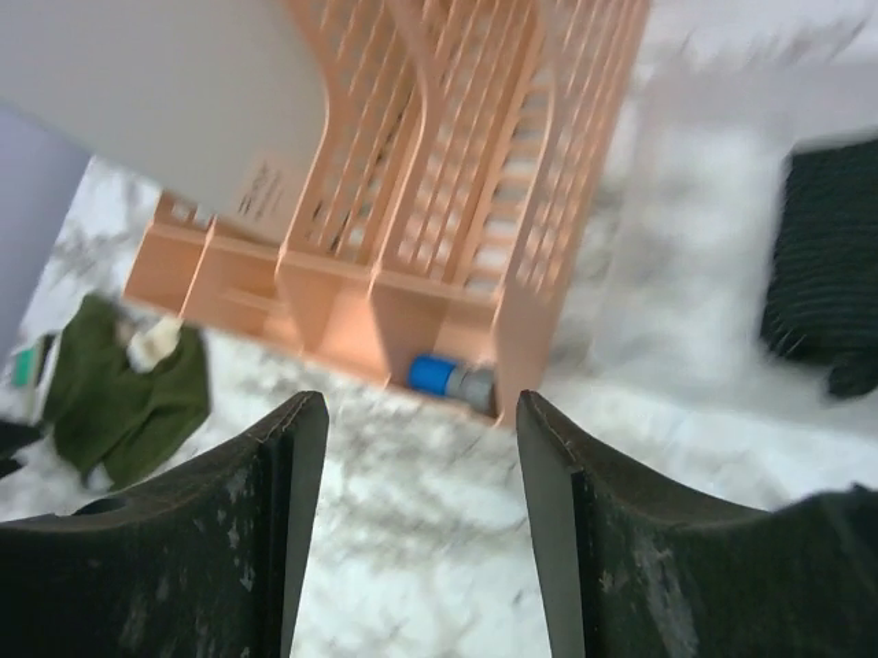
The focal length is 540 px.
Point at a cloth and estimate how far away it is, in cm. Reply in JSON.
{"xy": [821, 298], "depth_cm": 23.3}
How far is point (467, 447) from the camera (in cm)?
35.8
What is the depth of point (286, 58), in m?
0.373
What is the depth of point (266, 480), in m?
0.097
